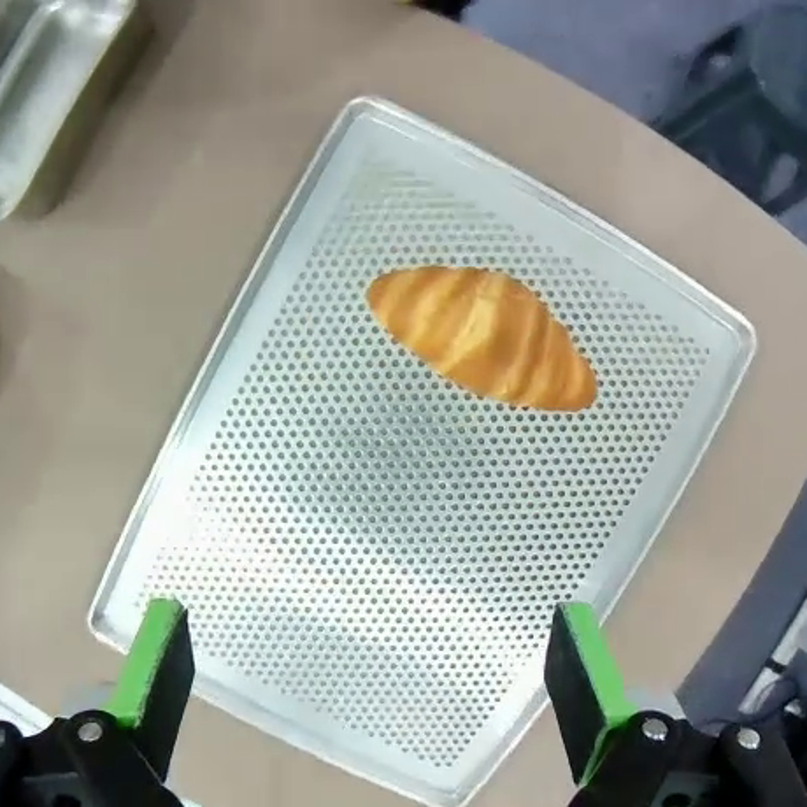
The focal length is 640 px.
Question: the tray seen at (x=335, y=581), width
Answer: About 12.1 inches

